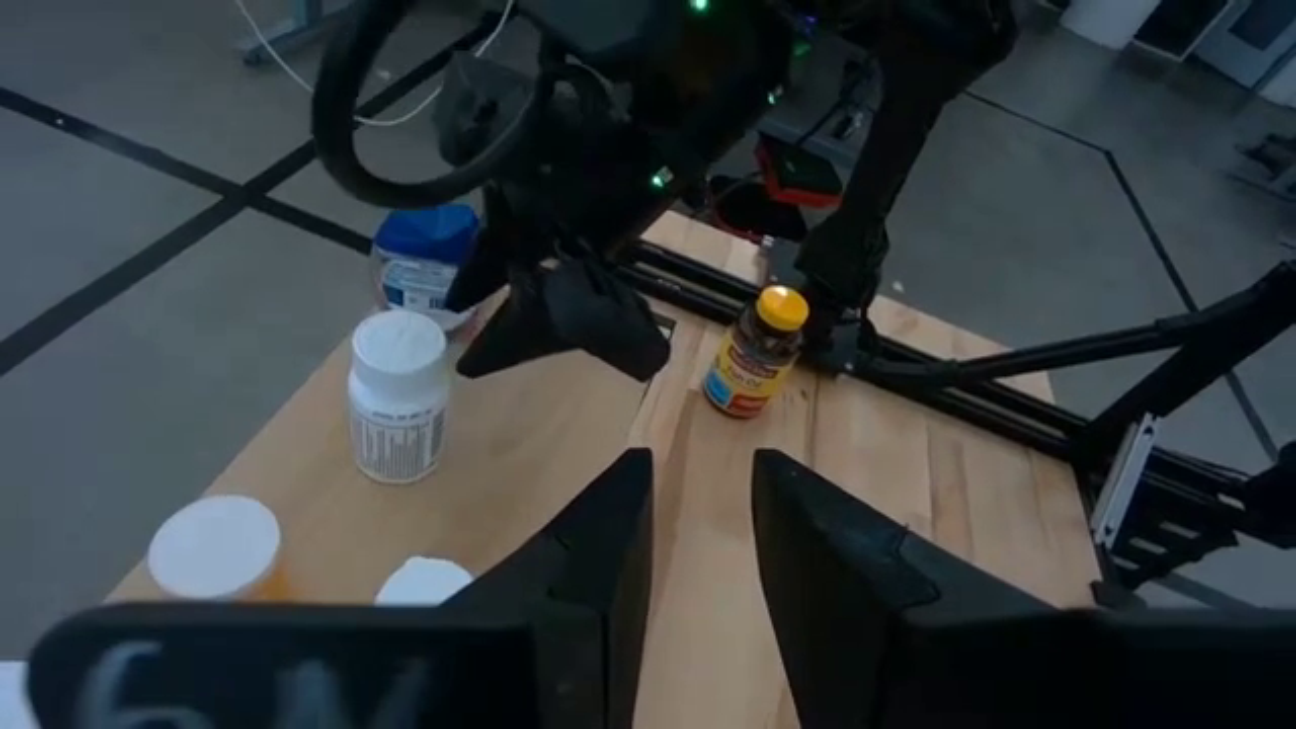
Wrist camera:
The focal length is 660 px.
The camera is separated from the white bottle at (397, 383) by 0.322 meters.
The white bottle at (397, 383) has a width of 0.047 meters.
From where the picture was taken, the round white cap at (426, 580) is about 0.256 meters away.
